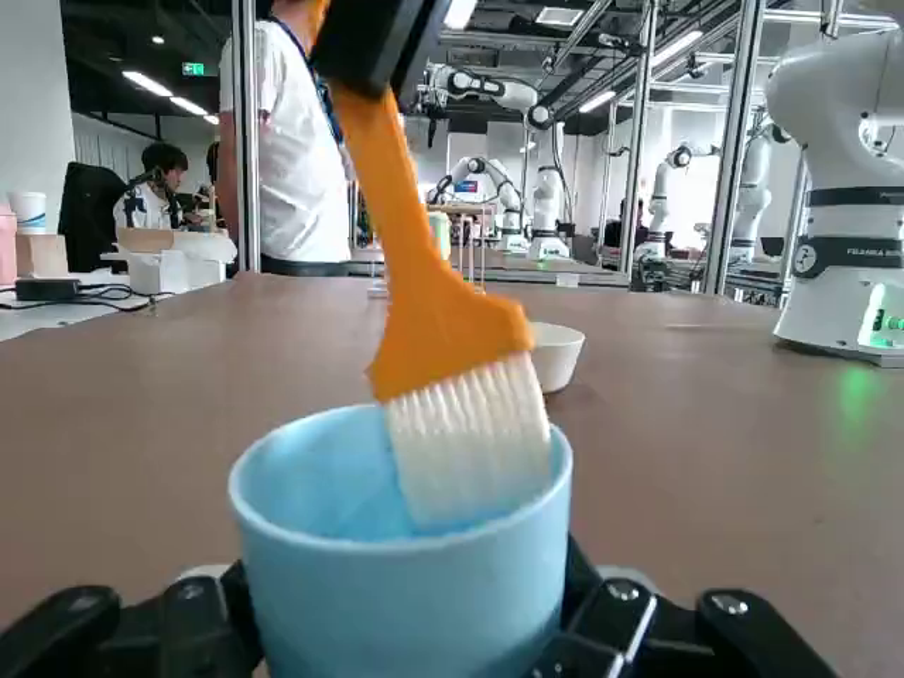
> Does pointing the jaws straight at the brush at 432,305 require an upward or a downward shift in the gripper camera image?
up
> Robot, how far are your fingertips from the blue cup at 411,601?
7.2cm
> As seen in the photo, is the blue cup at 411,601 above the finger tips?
no
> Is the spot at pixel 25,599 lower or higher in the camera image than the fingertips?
lower
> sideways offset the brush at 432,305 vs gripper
right: 0.4cm
